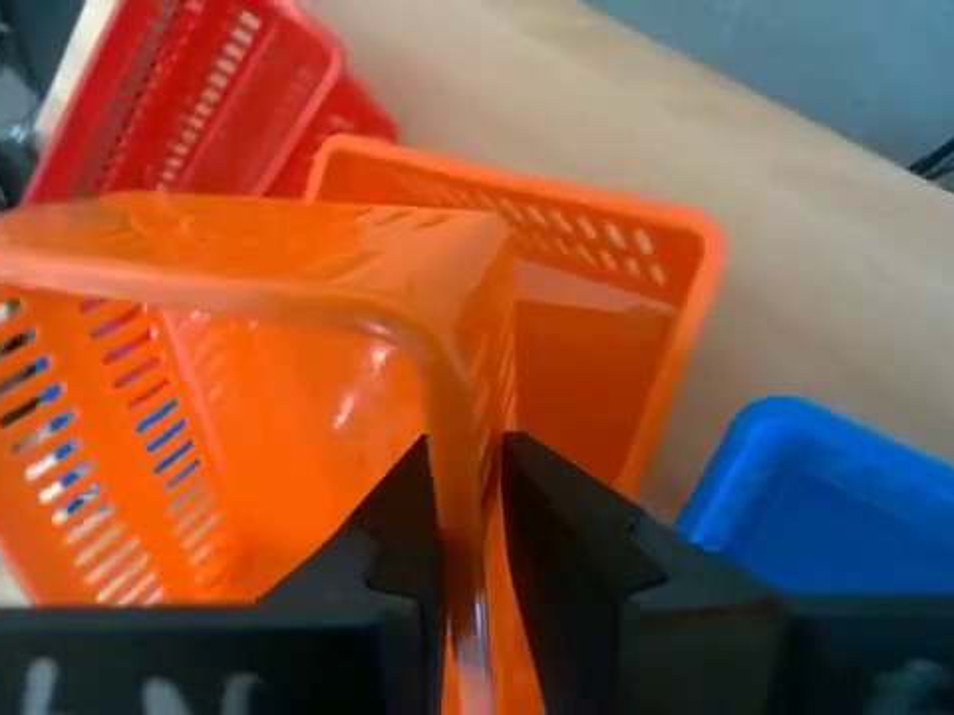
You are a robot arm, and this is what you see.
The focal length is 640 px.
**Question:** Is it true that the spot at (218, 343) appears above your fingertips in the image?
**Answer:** yes

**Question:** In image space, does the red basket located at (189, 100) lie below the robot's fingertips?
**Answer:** no

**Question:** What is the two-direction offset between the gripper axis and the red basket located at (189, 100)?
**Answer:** left by 10.9 cm, up by 6.3 cm

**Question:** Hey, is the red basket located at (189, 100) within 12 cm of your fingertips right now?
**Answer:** no

